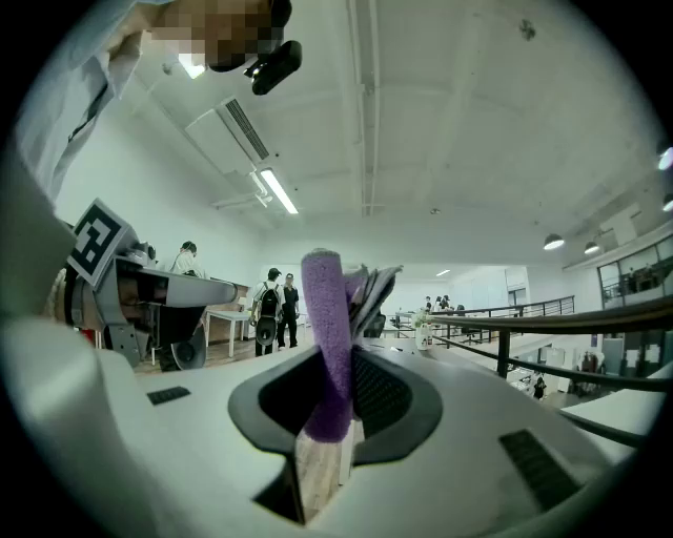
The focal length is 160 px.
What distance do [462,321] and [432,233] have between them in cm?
321.1

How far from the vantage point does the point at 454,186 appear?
2831 mm

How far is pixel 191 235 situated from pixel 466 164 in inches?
208.63

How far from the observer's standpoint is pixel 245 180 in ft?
8.81

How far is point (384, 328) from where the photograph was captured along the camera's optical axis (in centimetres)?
249.9

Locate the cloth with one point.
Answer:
(325, 306)

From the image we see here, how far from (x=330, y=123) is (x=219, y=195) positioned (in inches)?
104.06

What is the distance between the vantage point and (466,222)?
3455 millimetres

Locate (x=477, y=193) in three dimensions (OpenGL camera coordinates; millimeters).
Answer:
(3354, 1710, -2846)

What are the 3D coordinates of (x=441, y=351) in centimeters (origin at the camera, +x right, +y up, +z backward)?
(81.6, -68.0, -102.5)

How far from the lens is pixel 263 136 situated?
189.2 centimetres

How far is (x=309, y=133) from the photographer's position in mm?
1957

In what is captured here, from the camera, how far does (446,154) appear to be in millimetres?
2141

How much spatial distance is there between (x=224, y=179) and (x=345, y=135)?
7.958 ft

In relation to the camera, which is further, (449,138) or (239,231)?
(239,231)

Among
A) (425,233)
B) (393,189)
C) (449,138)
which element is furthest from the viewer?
(425,233)

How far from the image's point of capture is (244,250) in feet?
12.06

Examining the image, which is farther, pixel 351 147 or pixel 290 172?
pixel 290 172
